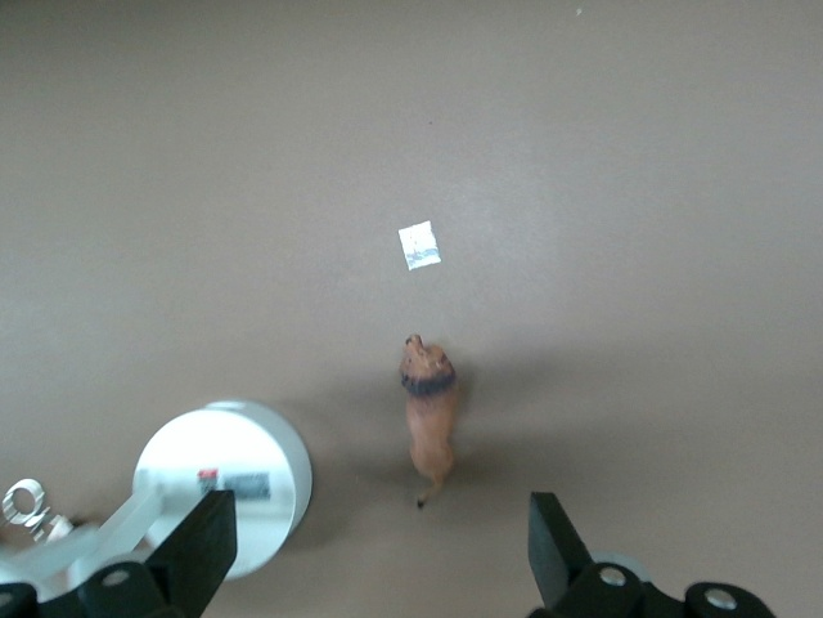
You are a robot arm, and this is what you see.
Question: how far is the lion statue @ (x=427, y=412) off the gripper centerline, left or right in centimetres? Say it as you would aloud.
Answer: two centimetres right

Question: Along the approach vector, what's the offset from the TCP to the lion statue @ (x=427, y=412) in centimetres? Say it as you would aloud.
Answer: fourteen centimetres

Question: Identify whether the white round stand @ (x=233, y=478) is left or right of the gripper in the image.
Answer: left

Question: Approach-axis distance from fingertips to the white round stand @ (x=233, y=478), please. Report lengths in centimetres. Say it as you would aloud.
Answer: eighteen centimetres

